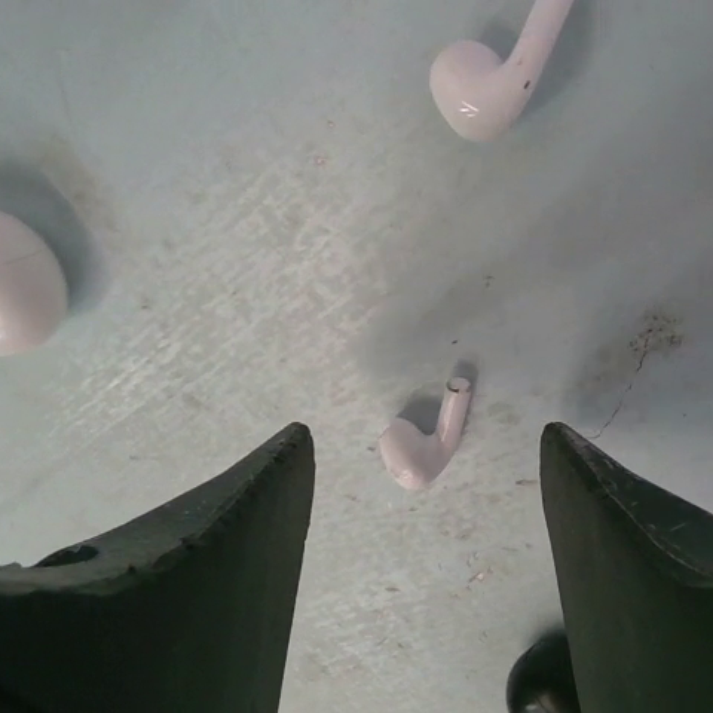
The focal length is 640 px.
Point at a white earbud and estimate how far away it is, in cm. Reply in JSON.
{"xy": [415, 453], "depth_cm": 15.9}
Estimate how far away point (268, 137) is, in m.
0.141
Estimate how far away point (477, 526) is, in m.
0.177
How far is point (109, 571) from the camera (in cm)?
6.7
